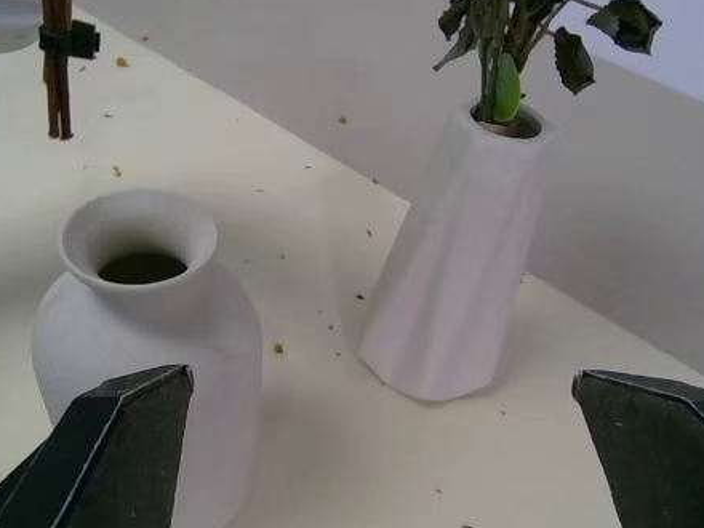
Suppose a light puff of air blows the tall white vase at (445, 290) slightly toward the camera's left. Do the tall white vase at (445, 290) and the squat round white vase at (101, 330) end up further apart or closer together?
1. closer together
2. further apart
1.
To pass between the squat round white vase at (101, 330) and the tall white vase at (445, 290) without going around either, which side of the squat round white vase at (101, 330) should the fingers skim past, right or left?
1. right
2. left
1.
